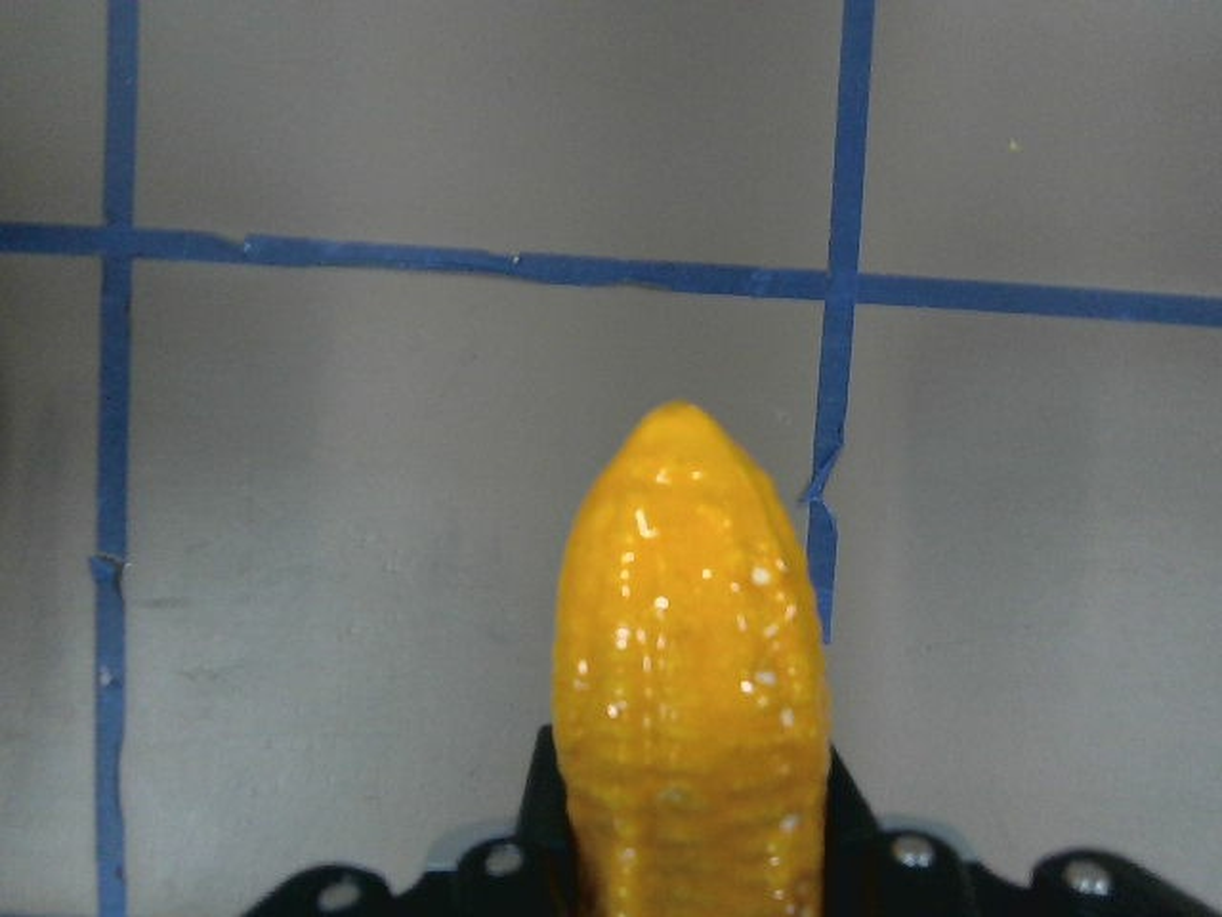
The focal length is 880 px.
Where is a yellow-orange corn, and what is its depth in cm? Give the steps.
Pixel: (690, 686)
Edges: (554, 660), (821, 660)
Size in the image = 821 - 554 = 267 px
True size ≈ 3.9 cm
Depth = focal length * true size / size in the image = 880 * 3.9 / 267 = 12.9 cm
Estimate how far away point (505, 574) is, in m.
0.342
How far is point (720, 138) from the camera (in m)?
0.333
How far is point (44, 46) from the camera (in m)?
0.326
